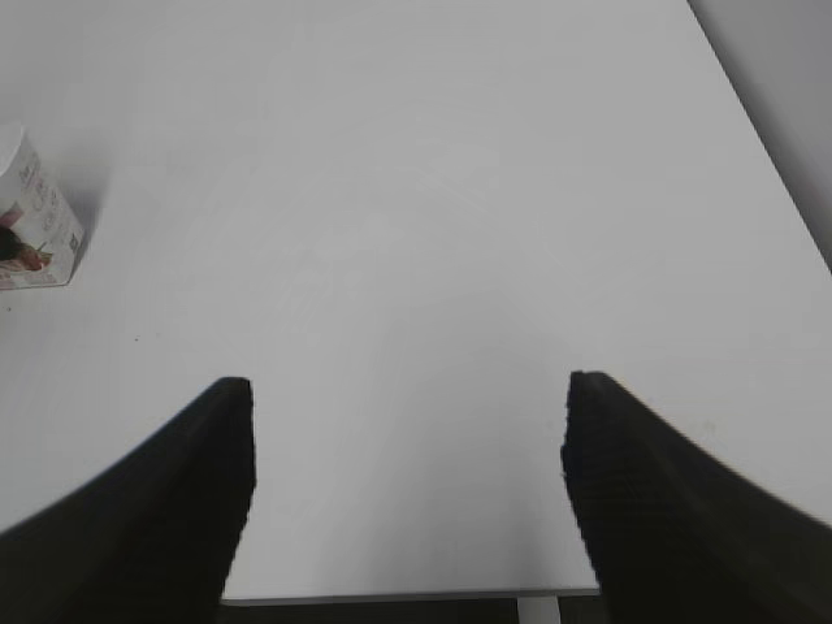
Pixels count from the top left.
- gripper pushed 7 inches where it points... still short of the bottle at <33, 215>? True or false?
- True
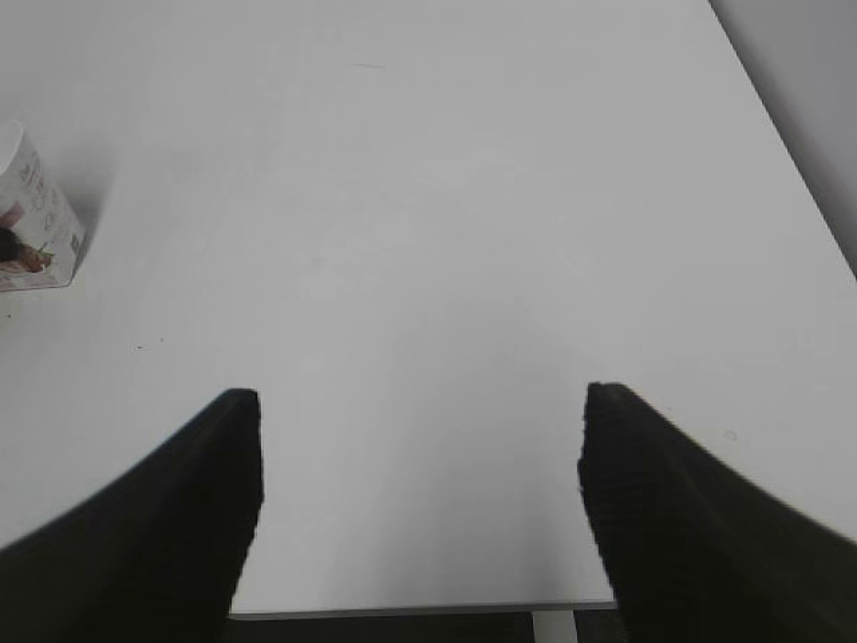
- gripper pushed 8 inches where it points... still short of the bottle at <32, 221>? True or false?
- True
